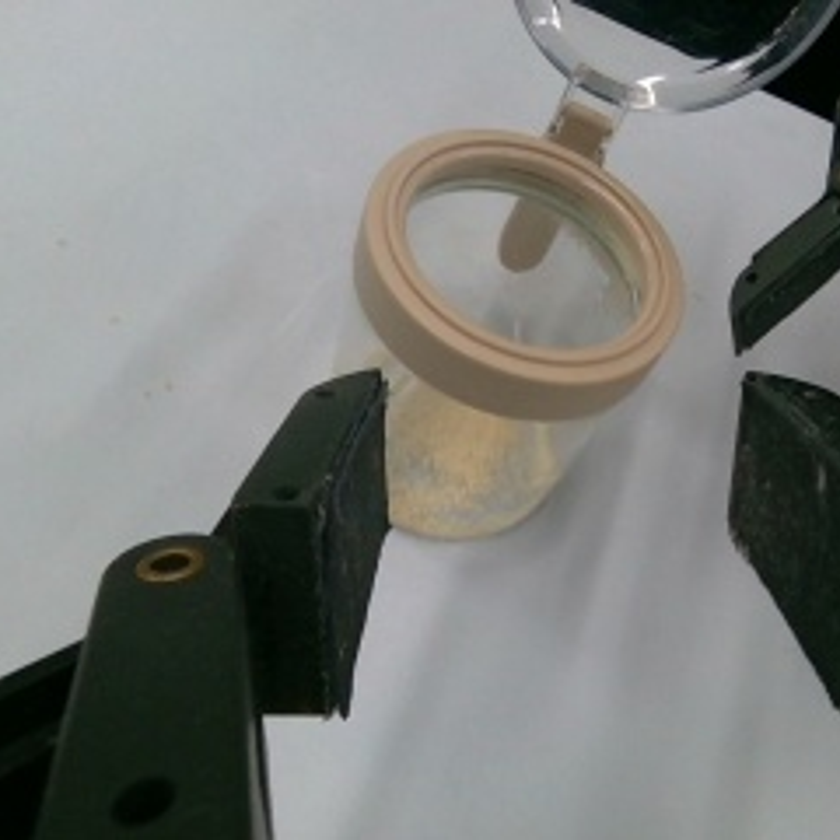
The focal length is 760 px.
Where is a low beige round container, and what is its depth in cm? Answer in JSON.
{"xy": [516, 271], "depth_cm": 21.9}
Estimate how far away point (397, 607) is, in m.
0.221
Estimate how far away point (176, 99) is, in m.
0.300
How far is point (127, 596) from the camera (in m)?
0.065
